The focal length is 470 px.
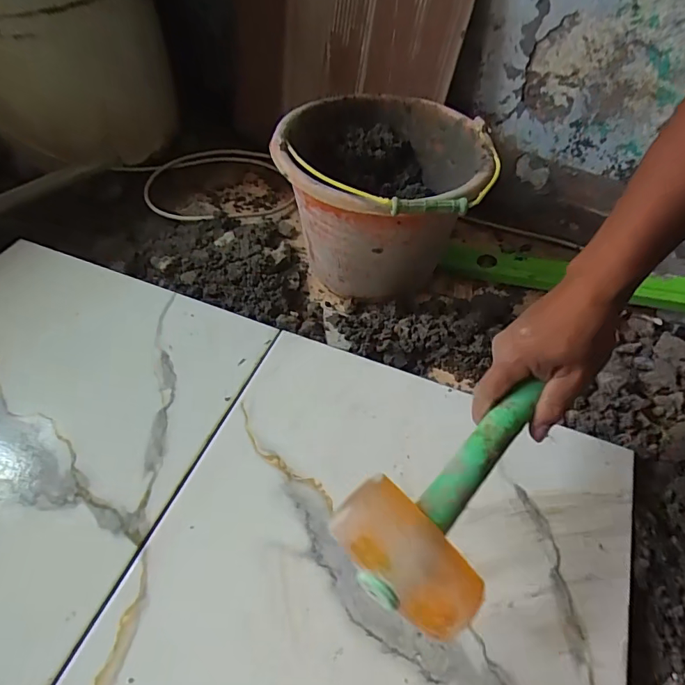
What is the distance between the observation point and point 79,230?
75.2 centimetres

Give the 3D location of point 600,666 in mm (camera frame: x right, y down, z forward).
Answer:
(201, 252, 368)

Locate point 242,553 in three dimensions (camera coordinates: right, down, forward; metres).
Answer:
(-0.087, 0.183, 0.410)

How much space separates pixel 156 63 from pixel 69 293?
18.61 inches

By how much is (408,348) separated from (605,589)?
12.54 inches

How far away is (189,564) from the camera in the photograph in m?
0.404

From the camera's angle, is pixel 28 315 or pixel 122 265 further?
pixel 122 265

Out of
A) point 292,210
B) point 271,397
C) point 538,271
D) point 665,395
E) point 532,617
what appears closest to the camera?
point 532,617

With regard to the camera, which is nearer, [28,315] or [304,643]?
[304,643]

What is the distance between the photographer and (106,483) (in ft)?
1.468

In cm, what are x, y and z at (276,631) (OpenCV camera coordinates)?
(-5.3, 22.8, 37.4)

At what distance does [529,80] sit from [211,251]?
19.67 inches

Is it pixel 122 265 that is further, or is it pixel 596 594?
pixel 122 265

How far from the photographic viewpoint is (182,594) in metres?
0.390

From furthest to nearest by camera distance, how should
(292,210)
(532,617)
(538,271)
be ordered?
(292,210) → (538,271) → (532,617)

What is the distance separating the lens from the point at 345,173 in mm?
678

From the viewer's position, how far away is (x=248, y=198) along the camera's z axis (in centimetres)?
82.8

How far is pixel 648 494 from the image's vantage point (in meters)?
0.465

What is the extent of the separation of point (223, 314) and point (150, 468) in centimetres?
20.3

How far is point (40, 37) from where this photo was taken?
2.149ft

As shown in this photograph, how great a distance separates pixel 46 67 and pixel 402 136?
0.513m

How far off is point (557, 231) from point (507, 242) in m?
0.081

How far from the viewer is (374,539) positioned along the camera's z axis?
0.896 feet
